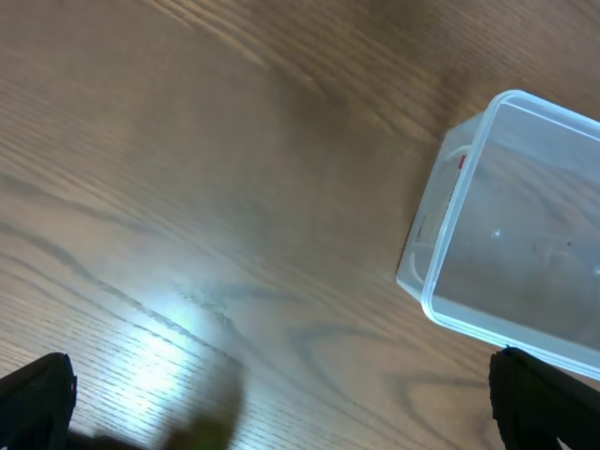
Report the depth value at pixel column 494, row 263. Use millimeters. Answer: 409 millimeters.
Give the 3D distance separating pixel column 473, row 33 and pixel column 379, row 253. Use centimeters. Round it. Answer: 23 centimeters.
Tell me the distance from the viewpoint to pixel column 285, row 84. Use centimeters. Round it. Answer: 38 centimeters.
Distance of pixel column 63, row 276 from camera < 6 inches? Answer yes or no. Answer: No.
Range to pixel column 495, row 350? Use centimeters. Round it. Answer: 41 centimeters.
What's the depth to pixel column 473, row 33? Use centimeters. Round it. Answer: 40 centimeters.
